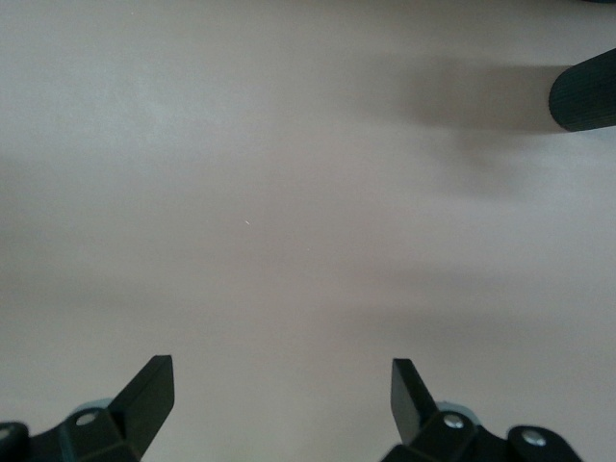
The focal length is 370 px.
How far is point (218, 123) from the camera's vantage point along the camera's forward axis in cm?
53.9

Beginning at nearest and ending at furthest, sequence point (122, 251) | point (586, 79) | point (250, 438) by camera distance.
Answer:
point (586, 79) < point (122, 251) < point (250, 438)

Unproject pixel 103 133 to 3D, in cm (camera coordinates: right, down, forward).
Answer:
(-30.2, -14.5, 53.8)

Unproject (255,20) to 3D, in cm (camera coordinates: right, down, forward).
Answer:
(-7.7, -29.6, 51.7)

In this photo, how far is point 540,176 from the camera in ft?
1.831

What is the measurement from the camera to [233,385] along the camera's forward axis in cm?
60.6

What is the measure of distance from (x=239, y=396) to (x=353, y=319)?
228mm

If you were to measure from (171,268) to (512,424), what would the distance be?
62.1 centimetres

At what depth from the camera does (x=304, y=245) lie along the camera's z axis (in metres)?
0.570

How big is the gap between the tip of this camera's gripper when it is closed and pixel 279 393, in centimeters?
49.2

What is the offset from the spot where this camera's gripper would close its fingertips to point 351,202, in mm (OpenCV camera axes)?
(73, -105, 397)

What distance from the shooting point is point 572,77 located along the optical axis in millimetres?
488

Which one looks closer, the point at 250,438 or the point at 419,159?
the point at 419,159

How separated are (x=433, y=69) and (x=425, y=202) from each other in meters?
0.191

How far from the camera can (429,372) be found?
1.994 ft

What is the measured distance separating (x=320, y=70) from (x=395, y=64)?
0.106 meters

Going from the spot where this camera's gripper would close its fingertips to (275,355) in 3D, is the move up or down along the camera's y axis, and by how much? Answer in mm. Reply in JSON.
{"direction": "down", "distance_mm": 138}

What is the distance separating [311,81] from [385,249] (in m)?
0.271

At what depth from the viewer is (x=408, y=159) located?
0.551 metres

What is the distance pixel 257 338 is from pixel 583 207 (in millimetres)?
546

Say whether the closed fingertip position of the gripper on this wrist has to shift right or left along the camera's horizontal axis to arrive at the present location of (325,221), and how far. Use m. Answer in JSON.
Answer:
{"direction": "right", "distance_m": 0.034}

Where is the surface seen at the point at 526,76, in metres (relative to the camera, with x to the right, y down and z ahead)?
(0.312, -0.226, 0.534)

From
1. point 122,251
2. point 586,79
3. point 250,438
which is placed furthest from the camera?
point 250,438

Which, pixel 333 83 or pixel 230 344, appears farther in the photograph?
pixel 230 344

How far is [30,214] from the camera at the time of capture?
55.6 cm

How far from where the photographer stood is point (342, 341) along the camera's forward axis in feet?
1.956

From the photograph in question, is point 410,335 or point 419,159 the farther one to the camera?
point 410,335
